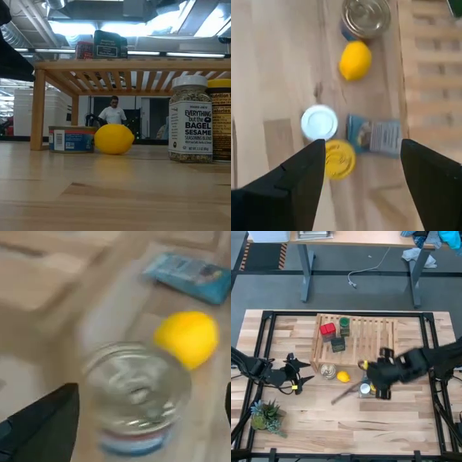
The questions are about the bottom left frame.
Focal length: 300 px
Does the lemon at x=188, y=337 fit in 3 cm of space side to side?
Nope.
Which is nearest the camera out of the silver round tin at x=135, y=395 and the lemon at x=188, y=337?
silver round tin
